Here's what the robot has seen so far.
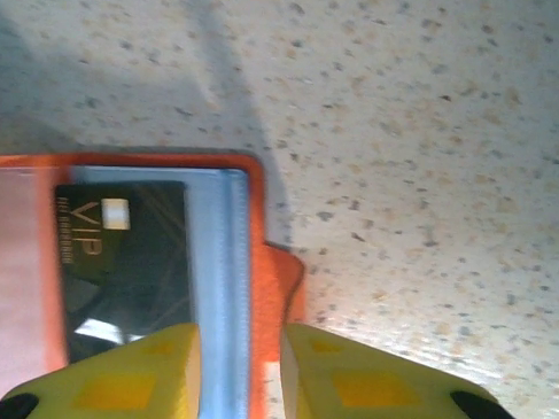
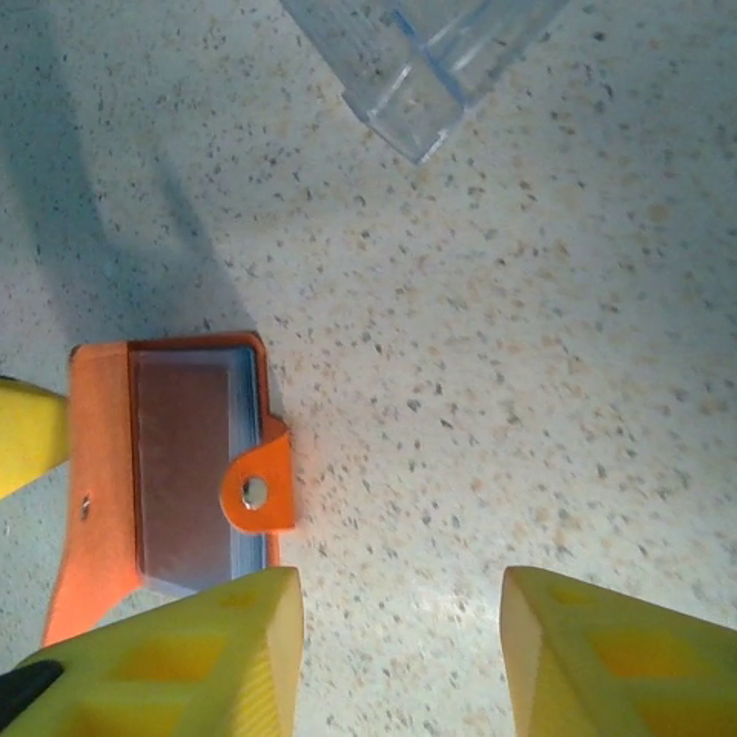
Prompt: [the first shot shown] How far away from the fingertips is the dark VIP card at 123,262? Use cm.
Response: 8.1 centimeters

